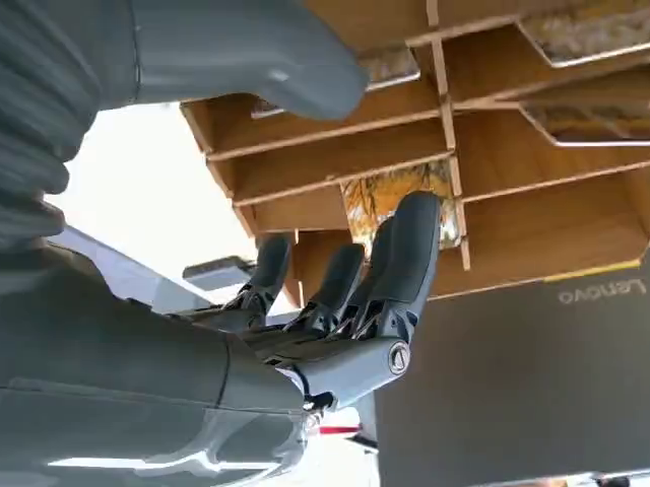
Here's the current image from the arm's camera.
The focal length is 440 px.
depth of pixel 610,281: 12 in
pixel 323,221 observed depth: 9 in
pixel 590,241 range from camera: 9 in
straight-line distance pixel 342,215 to pixel 610,281: 9 in
pixel 573,96 range from camera: 7 in
nearest pick (pixel 586,157, pixel 540,288): pixel 586,157
pixel 342,215 observed depth: 9 in
